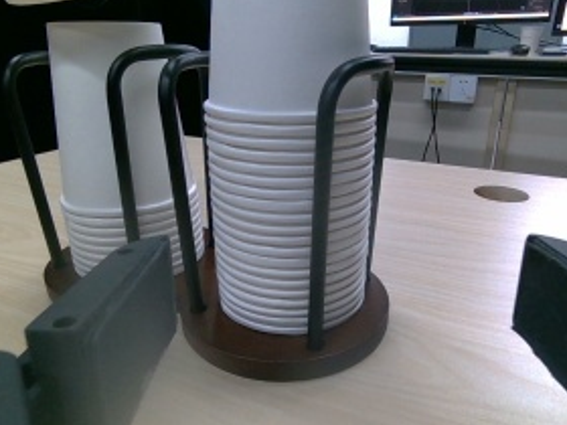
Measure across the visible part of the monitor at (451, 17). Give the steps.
Physical size ≈ 60.8 cm
Edges: (391, 17), (549, 17)
Size in the image = 549 − 391 = 158 px
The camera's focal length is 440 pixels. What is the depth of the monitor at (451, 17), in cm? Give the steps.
Depth = focal length × physical size / size in the image = 440 × 60.8 / 158 = 169.3 cm
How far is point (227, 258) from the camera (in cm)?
19.5
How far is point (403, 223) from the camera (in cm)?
34.8
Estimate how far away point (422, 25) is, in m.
1.85
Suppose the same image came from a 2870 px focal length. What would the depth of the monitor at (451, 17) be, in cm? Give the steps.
Depth = focal length × physical size / size in the image = 2870 × 60.8 / 158 = 1104.4 cm
